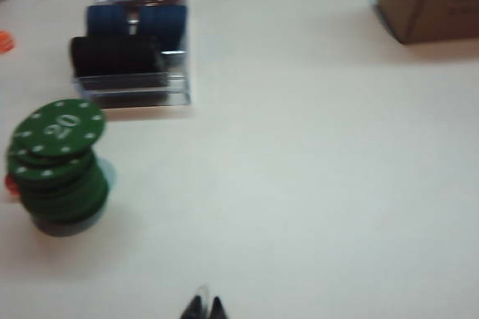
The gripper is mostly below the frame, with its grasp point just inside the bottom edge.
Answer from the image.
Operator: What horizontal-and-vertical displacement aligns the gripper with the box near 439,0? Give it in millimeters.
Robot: 154 right; 48 up
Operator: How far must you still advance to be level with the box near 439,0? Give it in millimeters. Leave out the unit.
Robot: 242
